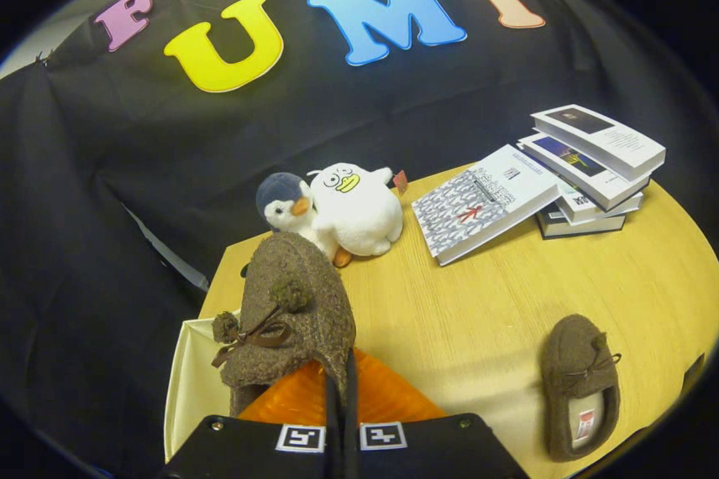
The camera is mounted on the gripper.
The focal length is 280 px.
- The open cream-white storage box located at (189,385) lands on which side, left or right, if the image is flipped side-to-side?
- right
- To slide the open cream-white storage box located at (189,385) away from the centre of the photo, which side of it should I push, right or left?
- right
